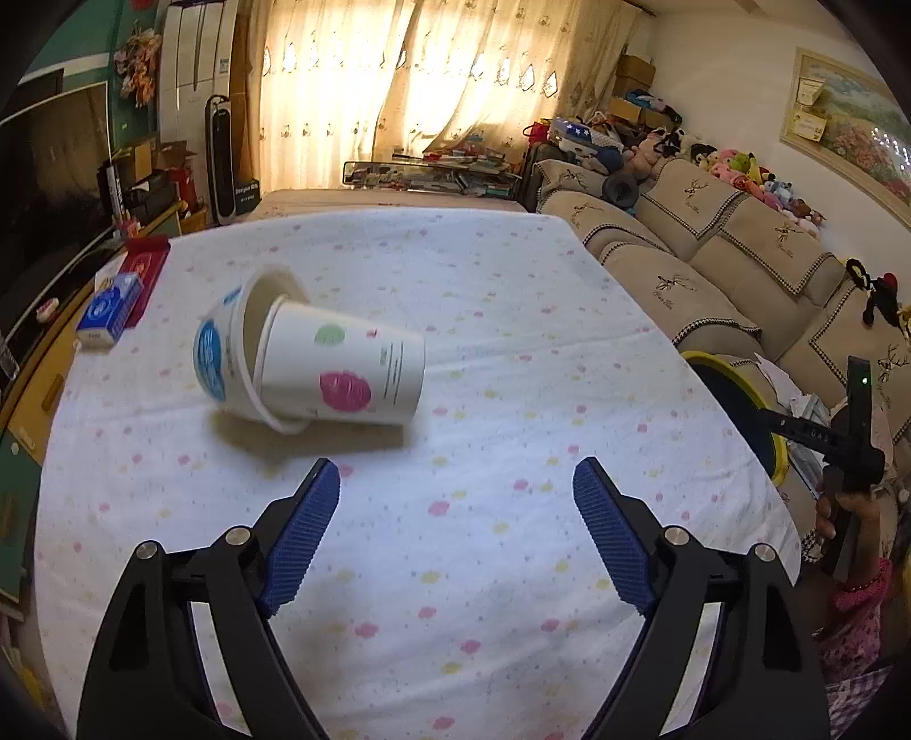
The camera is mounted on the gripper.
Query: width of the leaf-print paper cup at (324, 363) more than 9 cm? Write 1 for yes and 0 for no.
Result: 0
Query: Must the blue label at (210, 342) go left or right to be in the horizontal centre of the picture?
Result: Right
